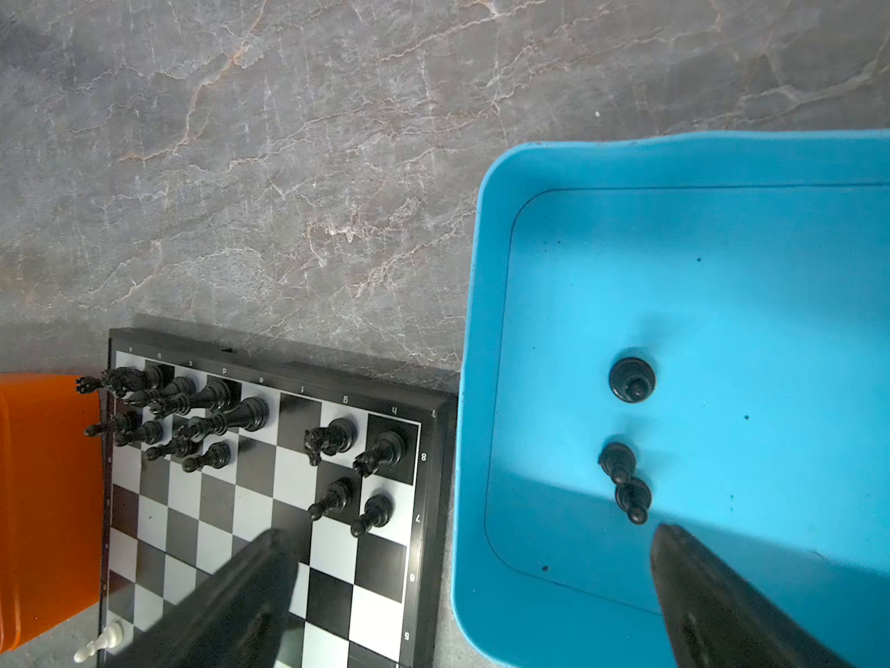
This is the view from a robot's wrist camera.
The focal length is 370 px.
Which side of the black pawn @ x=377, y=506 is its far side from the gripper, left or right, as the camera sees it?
left
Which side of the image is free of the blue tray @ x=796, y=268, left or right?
left
